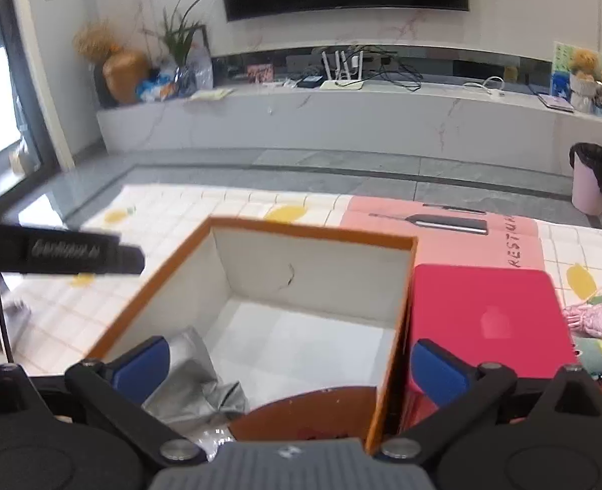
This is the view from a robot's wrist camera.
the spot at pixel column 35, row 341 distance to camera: 39.4cm.
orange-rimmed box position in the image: column 312, row 233
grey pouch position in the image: column 192, row 385
